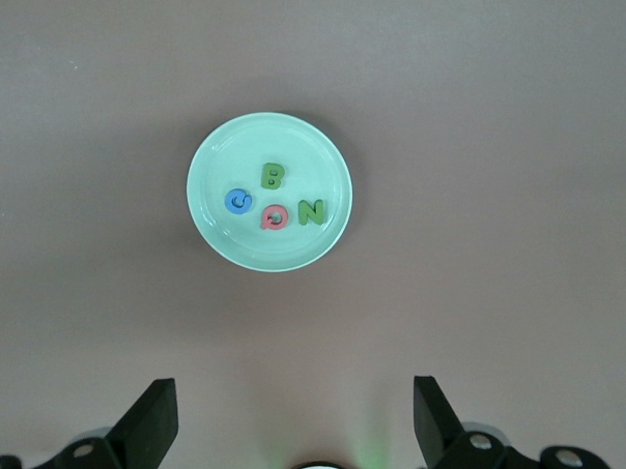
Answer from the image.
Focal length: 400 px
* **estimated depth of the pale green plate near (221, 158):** 489 mm
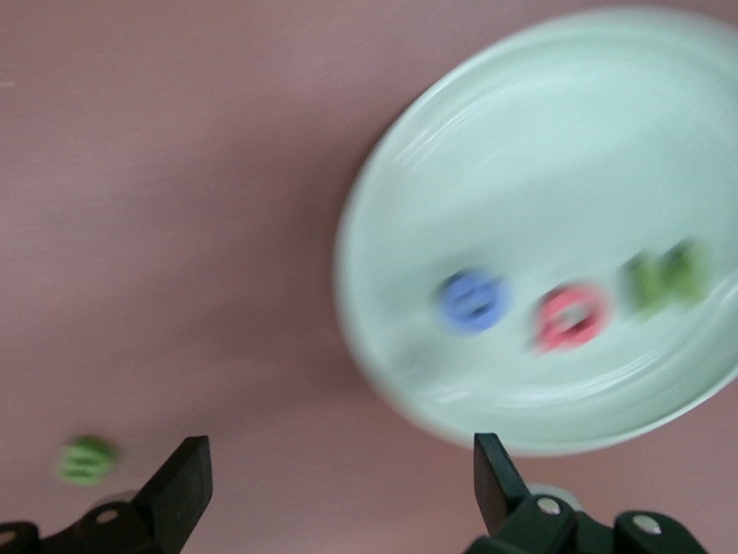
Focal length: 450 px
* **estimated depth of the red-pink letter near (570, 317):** 223 mm
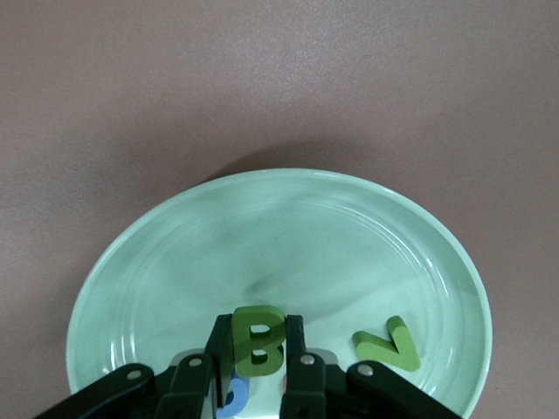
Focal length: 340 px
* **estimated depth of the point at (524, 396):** 204 mm
